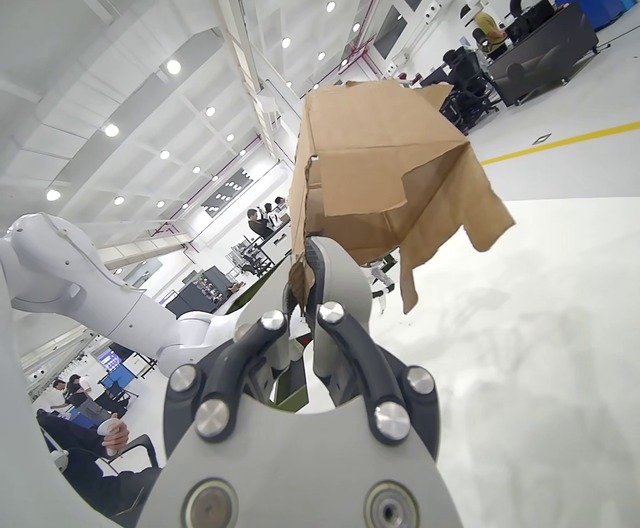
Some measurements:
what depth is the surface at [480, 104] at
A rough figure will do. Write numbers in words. Three hundred forty-seven centimetres.
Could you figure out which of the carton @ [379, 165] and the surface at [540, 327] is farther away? The surface at [540, 327].
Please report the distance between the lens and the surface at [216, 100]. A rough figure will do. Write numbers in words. Four hundred ninety centimetres.
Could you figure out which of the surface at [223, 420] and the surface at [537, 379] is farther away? The surface at [537, 379].
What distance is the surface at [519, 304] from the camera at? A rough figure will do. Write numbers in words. Thirty-one centimetres.
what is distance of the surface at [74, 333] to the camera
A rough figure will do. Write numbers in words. Three hundred sixty-two centimetres.
